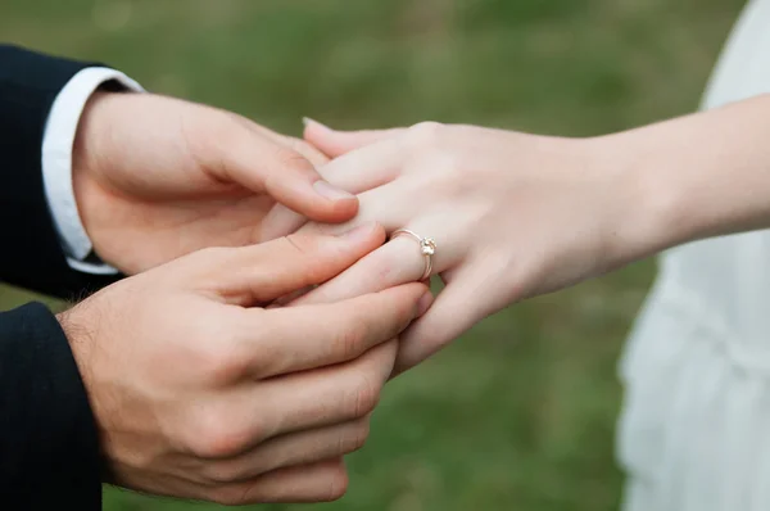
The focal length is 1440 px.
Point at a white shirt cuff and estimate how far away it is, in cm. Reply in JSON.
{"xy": [63, 163], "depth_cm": 58.3}
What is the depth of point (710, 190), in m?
0.521
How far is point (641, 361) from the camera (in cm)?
64.3
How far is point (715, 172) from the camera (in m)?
0.520
